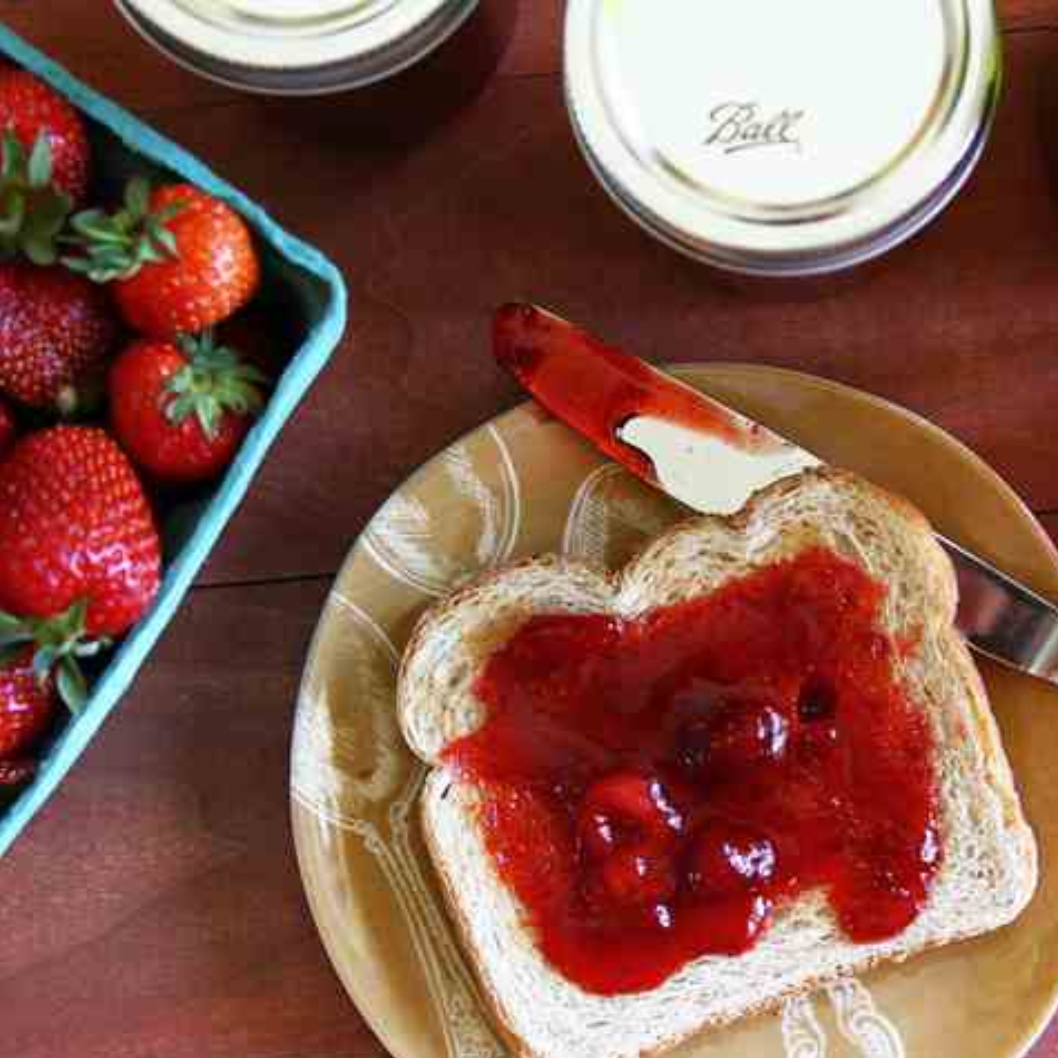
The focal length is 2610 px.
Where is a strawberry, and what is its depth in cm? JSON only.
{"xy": [61, 551], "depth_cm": 47.6}
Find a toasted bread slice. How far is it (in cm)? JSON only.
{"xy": [800, 923], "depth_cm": 51.8}
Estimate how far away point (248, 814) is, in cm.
54.5
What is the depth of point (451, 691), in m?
0.53
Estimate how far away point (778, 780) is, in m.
0.51
